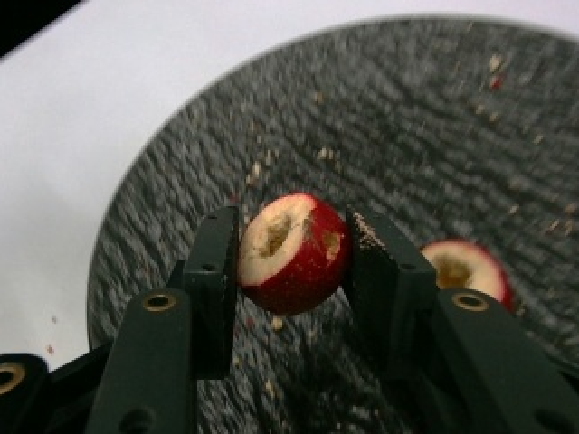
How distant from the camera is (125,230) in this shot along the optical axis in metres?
0.17

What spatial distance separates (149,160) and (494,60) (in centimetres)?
15.5

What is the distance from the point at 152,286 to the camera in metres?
0.15

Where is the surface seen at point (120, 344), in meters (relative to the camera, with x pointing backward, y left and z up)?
(-0.056, 0.025, -0.019)

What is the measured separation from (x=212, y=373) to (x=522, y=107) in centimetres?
14.3

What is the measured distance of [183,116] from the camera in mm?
195

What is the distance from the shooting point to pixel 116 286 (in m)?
0.15

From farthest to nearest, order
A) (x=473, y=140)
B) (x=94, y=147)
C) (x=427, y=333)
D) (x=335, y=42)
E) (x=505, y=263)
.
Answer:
(x=94, y=147)
(x=335, y=42)
(x=473, y=140)
(x=505, y=263)
(x=427, y=333)

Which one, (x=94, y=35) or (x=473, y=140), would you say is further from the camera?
(x=94, y=35)

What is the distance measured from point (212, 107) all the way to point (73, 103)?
15.9cm

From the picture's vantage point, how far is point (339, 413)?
11.1 cm

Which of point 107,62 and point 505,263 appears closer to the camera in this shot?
point 505,263

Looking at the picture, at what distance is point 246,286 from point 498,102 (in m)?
0.12

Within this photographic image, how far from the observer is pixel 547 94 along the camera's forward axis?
14.6cm

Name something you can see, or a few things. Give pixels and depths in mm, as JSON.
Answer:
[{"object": "plate", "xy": [427, 118], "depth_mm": 162}]

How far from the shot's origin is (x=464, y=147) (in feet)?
0.49

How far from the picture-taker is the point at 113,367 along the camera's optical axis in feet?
0.17

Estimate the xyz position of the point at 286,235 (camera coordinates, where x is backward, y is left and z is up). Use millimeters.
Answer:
(-90, 1, -4)
